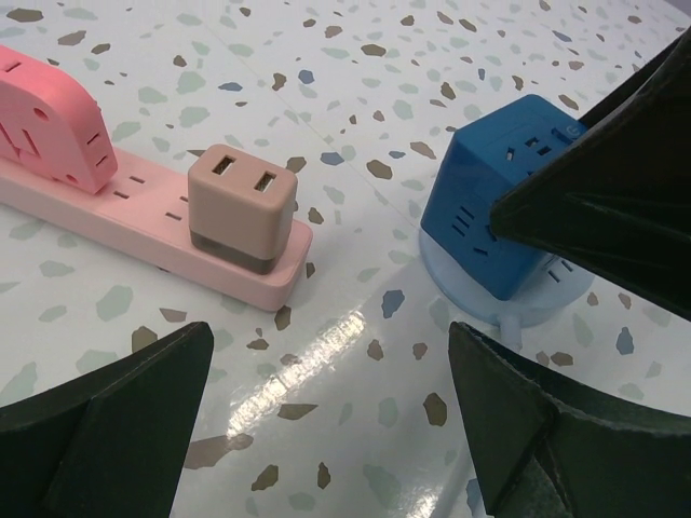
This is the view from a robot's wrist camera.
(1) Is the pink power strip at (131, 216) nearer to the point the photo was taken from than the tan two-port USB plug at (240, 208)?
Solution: no
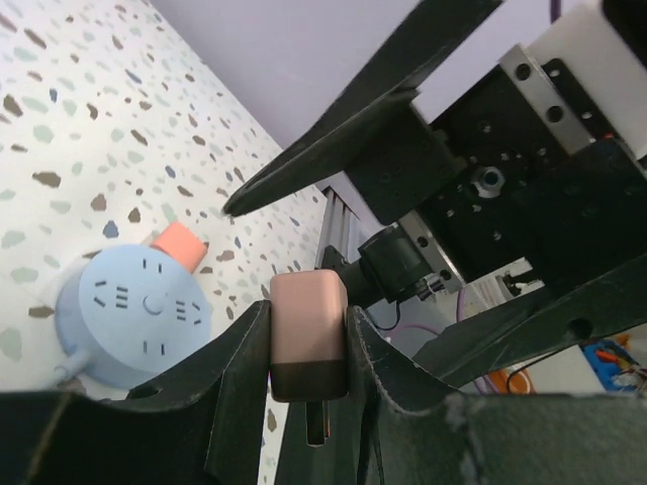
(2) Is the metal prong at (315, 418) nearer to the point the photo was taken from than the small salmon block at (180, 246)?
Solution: yes
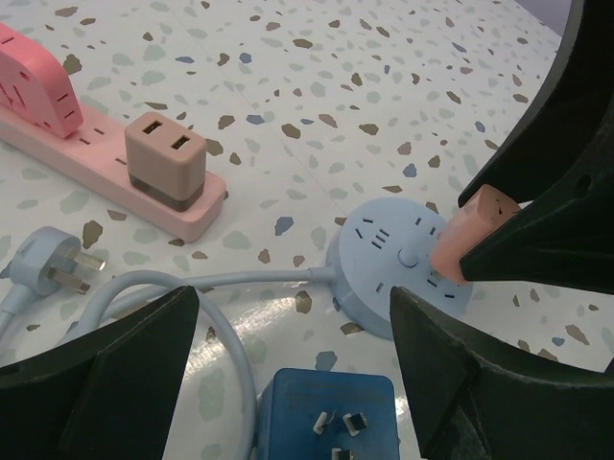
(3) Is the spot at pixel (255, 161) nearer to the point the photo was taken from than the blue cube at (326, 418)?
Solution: no
